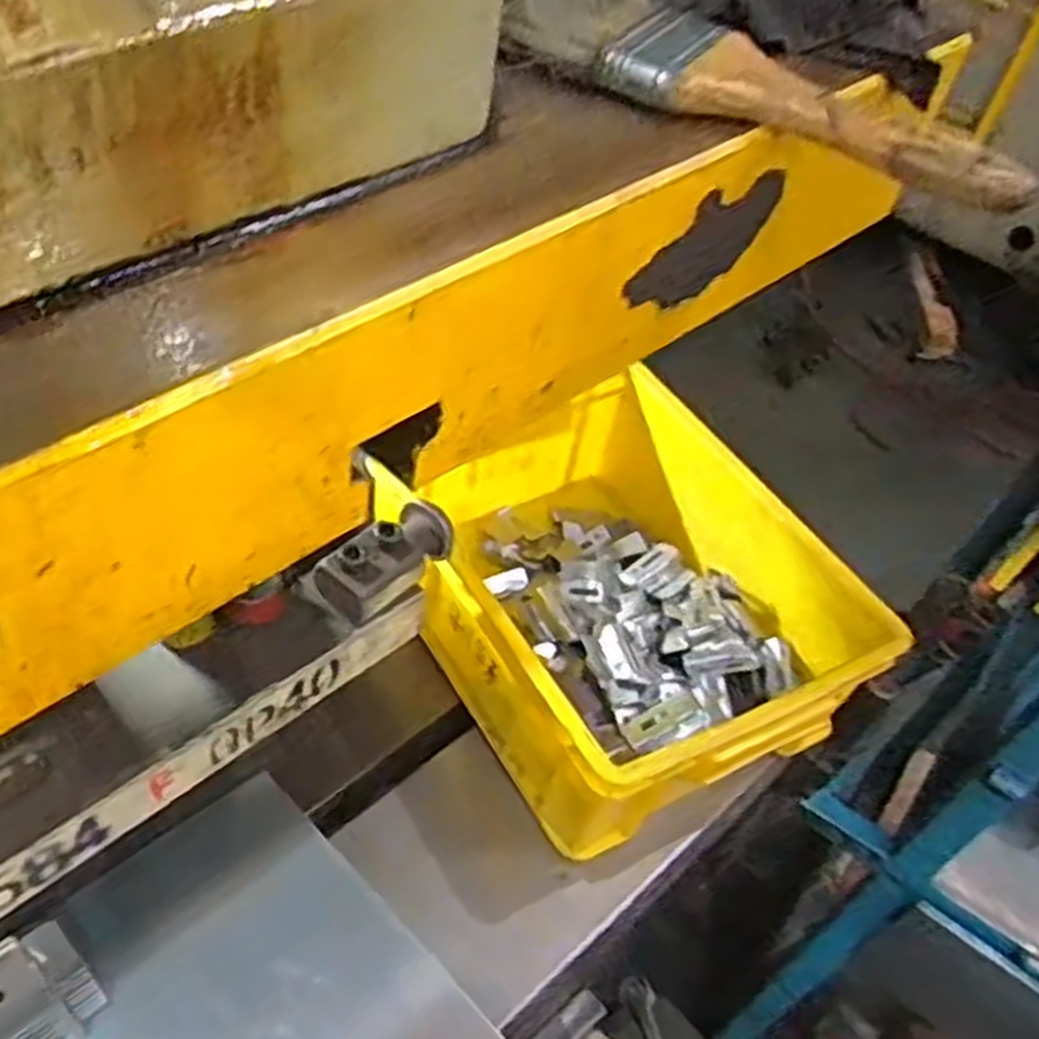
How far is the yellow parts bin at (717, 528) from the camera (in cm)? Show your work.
Opposite edges: (371, 461), (612, 846)
Real size ≈ 34.8 cm
Size in the image = √((612 − 371)² + (846 − 461)²) = 454 px
Focal length ≈ 970 px
Distance from the camera = focal length × real size ÷ size in the image = 970 × 34.8 ÷ 454 = 74.4 cm
